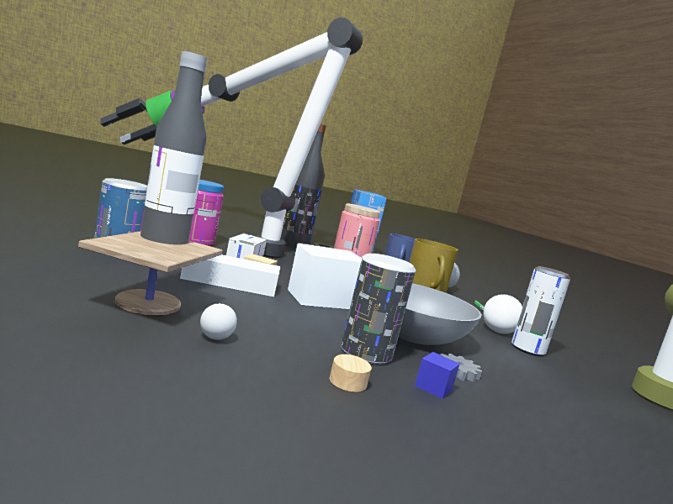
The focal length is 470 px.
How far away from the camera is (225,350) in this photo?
50.8cm

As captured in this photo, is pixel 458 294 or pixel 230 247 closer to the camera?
pixel 230 247

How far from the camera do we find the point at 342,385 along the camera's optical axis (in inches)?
18.85

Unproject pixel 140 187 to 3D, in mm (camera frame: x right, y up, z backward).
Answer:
(-326, 107, -785)

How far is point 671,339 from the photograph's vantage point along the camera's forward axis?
2.129ft

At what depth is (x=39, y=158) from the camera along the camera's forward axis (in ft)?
5.661

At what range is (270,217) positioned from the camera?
0.987 m

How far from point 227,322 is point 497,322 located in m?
0.479

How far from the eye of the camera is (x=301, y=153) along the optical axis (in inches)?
37.60

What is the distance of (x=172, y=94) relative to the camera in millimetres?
1121

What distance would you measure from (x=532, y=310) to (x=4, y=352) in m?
0.672

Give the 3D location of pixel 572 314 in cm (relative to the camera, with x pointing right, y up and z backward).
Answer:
(56.0, -14.9, -112.2)

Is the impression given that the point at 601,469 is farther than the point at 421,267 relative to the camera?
No

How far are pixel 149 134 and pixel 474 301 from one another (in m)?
0.888

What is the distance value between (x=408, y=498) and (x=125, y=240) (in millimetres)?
419

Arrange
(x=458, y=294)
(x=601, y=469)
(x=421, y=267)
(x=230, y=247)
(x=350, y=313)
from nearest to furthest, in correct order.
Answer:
(x=601, y=469)
(x=350, y=313)
(x=230, y=247)
(x=421, y=267)
(x=458, y=294)

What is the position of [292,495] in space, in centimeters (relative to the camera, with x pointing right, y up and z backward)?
(-2.9, -16.3, -31.6)

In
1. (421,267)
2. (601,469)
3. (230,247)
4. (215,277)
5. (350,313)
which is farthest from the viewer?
(421,267)

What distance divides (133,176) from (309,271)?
4.473ft

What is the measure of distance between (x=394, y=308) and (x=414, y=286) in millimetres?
239

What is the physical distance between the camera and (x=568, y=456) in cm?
45.1

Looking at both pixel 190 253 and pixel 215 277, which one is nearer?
pixel 190 253

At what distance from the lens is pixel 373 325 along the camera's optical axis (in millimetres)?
548
